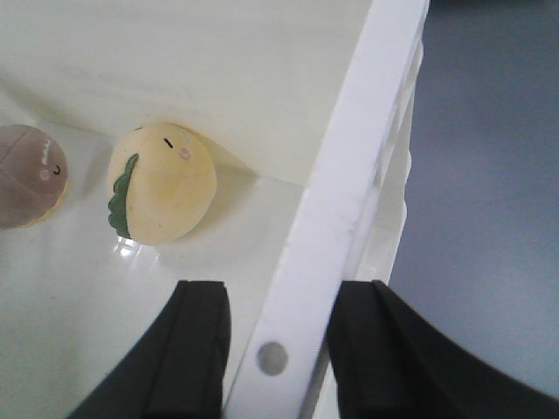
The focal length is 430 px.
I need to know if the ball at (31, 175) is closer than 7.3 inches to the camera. No
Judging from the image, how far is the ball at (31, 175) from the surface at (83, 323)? ~5.3 inches
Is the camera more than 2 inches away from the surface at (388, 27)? Yes
